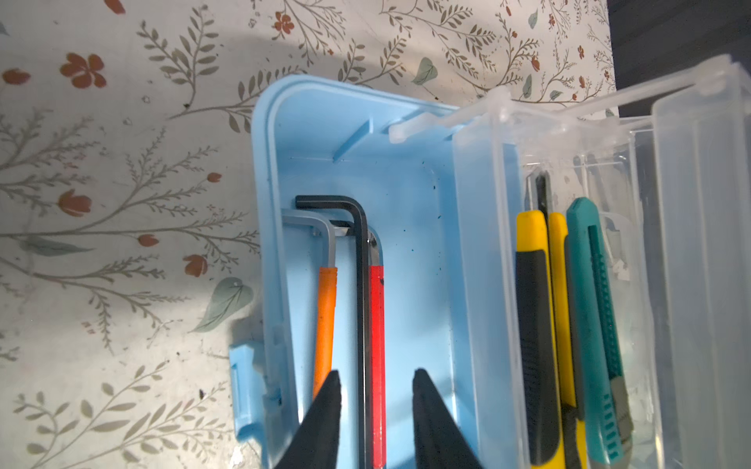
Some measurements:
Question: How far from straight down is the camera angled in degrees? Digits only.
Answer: 28

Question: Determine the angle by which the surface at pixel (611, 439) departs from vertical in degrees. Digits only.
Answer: 83

